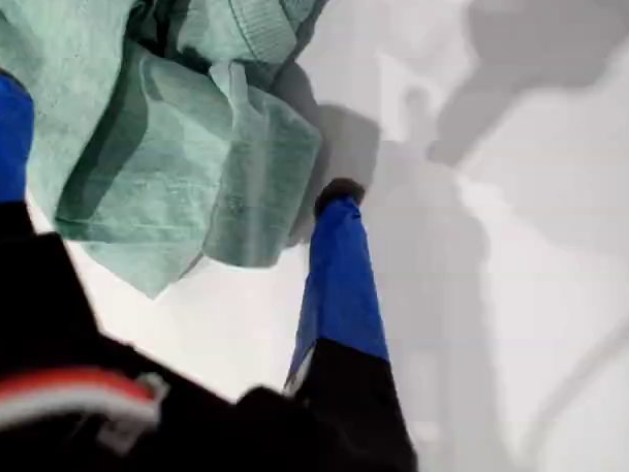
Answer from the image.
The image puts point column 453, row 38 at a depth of 0.231 m.
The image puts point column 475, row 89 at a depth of 0.229 m.
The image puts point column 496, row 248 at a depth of 0.233 m.
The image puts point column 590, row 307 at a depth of 0.218 m.
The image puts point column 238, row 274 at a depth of 0.299 m.
